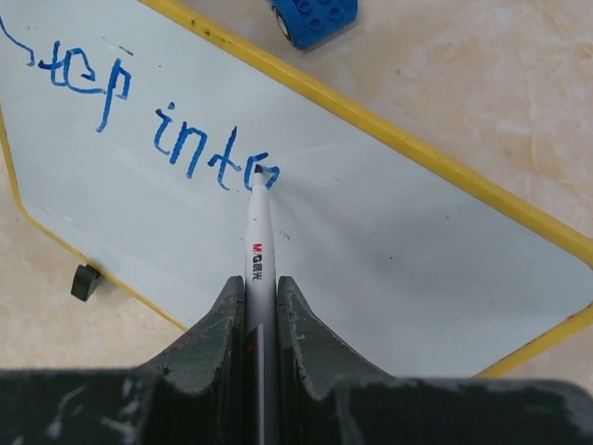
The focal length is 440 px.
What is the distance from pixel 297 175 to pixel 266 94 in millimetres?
34

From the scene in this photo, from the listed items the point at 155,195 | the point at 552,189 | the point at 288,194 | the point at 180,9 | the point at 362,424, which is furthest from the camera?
the point at 552,189

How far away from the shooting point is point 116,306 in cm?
33.0

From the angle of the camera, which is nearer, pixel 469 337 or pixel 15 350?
pixel 469 337

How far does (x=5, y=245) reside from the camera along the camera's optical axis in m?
0.336

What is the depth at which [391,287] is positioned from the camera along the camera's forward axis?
189 millimetres

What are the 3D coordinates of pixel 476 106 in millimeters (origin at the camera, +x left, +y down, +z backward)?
(-136, -87, -334)

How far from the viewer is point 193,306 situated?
279 mm

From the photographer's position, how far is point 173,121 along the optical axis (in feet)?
0.619

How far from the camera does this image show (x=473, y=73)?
33.6cm

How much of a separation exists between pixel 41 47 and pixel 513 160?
12.33 inches

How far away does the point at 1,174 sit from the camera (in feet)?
1.117

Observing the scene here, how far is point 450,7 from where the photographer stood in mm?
340

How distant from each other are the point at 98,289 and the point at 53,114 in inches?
6.20

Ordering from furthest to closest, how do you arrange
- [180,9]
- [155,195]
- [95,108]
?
[155,195] > [95,108] > [180,9]

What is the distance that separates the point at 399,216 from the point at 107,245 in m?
0.201

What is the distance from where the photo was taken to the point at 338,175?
0.550 feet

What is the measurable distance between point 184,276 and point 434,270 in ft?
0.497

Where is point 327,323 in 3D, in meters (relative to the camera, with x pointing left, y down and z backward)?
(-0.016, 0.052, -0.225)

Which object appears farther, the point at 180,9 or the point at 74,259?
the point at 74,259

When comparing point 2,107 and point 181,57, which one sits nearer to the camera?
point 181,57

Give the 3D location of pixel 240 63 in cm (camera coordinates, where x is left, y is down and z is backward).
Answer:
(2.1, -5.8, -15.8)

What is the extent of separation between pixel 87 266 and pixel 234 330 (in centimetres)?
25.1
